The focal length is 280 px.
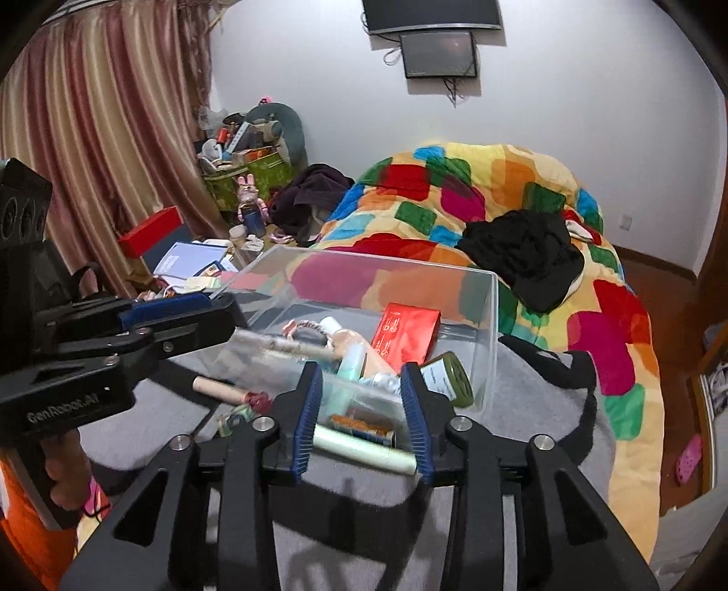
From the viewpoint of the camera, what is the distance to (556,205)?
629 millimetres

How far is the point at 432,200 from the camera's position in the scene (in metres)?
0.71

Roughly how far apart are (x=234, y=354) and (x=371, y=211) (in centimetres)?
58.9

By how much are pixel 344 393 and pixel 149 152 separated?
6.421 ft

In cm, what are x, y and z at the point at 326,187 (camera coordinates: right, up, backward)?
(-11.4, 41.5, -96.0)

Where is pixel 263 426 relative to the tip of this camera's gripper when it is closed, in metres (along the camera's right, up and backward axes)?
(-0.030, -0.001, 0.053)

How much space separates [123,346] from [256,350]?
12.0cm

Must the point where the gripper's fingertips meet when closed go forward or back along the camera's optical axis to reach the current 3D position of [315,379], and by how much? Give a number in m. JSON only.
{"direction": "back", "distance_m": 0.022}

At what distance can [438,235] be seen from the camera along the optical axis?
675mm

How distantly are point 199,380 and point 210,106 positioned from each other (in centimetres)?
230.2

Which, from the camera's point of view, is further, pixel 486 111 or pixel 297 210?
pixel 486 111

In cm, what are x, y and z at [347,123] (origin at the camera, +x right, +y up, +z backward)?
(-6.3, 111.7, -151.0)

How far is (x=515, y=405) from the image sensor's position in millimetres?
203

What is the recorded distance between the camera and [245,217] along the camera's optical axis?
43.30 inches

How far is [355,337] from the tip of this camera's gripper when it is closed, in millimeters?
137

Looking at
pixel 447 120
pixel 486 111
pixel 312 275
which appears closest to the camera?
pixel 312 275

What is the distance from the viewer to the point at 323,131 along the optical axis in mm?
1592

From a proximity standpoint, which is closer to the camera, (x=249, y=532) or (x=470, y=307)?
(x=249, y=532)

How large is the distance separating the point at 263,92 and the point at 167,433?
2110mm

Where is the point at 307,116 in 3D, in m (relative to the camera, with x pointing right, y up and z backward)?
(-0.334, 1.223, -1.547)

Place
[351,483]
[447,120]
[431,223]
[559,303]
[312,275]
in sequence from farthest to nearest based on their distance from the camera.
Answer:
[447,120]
[431,223]
[559,303]
[312,275]
[351,483]

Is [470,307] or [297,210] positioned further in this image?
[297,210]

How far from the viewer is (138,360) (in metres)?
0.08

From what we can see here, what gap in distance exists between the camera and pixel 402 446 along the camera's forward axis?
18.9 centimetres

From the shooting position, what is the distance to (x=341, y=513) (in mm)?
152

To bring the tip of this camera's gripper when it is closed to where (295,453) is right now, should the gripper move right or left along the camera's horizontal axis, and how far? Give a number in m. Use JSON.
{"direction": "left", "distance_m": 0.019}

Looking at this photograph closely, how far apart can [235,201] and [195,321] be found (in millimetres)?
1878
